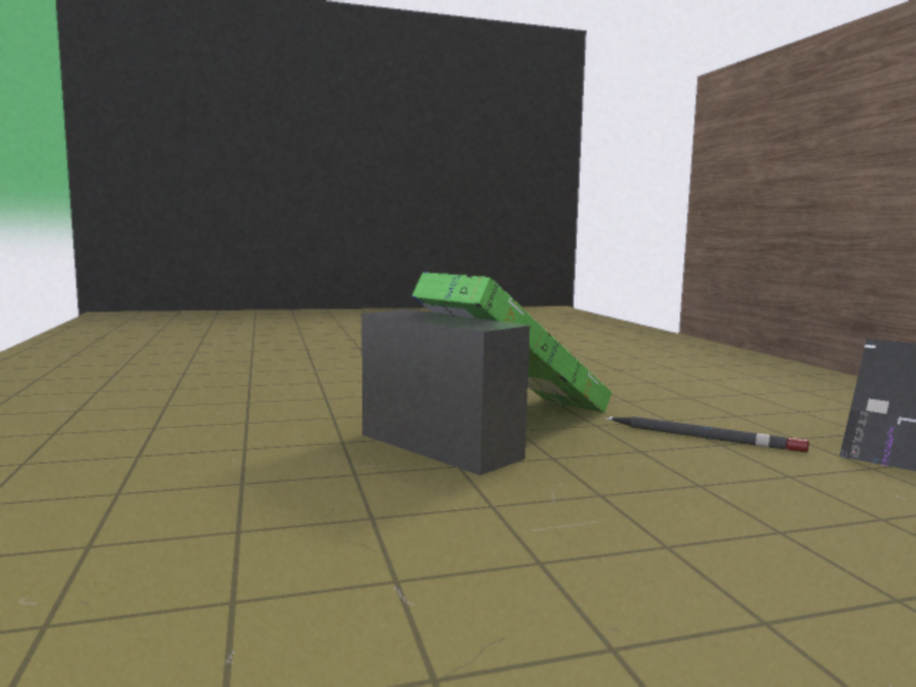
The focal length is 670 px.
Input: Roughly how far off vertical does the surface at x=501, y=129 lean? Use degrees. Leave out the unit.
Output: 0
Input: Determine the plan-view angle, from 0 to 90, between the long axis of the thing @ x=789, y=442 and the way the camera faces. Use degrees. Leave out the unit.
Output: 63
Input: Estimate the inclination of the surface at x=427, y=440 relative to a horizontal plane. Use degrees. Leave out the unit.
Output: 90
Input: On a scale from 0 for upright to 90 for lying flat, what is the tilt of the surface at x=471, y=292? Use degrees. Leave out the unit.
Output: 32
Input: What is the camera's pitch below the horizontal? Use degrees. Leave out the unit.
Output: 9
